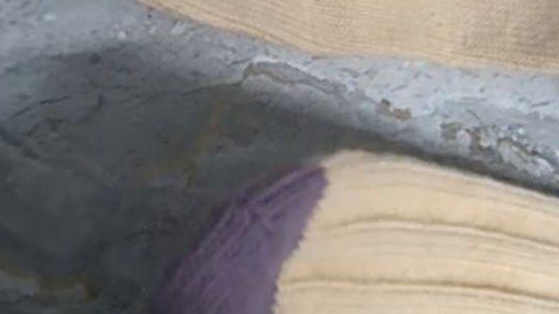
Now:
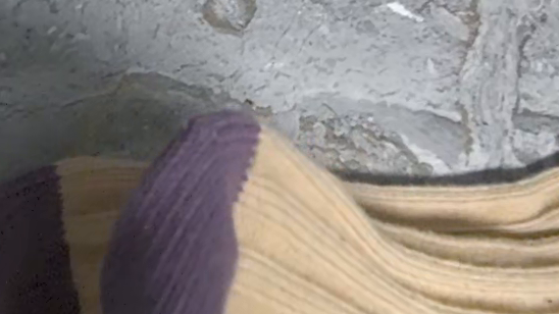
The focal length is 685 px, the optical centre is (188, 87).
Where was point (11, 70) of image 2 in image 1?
[132, 51]
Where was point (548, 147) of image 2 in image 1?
out of view
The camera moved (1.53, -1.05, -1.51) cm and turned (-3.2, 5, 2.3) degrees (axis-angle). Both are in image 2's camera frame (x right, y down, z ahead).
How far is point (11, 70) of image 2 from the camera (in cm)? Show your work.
In image 1: (132, 51)
Lens distortion: small
Corrected for the turn = (132, 51) rotated by (3.2, -5, -2.3) degrees = (69, 15)
Shift in x = 69 − 11 = 58 px
Pixels from centre = 69 − 188 = -119 px
Depth = (focal length × move right − pixels from centre × move ahead) ÷ shift = (685 × 1.53 − (-119) × (-1.51)) ÷ 58 = (1048.05 − 179.69) ÷ 58 = 868.36 ÷ 58 = 15.0 cm
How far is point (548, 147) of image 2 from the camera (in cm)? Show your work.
In image 1: out of view, so can't triangulate
Depth ≈ 19.9 cm
